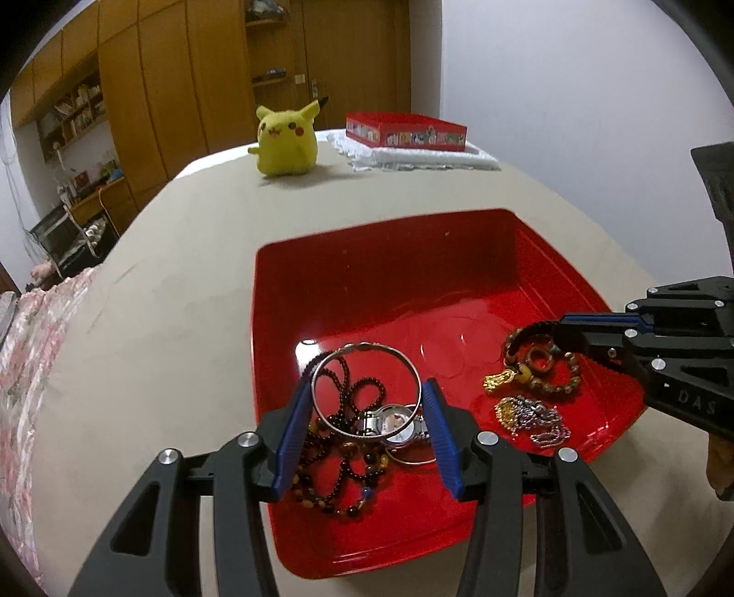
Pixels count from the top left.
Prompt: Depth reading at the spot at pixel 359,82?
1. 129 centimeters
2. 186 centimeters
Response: 2

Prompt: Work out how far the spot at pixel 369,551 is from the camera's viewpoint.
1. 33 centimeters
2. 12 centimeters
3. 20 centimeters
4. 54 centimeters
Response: 2

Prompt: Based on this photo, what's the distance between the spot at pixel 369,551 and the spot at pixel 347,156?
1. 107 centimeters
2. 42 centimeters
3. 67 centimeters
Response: 3

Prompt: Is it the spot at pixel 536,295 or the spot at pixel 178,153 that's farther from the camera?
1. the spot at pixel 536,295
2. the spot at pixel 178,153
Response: 2

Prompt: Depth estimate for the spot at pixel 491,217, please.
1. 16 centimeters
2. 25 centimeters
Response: 2

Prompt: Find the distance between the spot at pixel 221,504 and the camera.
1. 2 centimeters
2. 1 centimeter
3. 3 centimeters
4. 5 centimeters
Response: 4

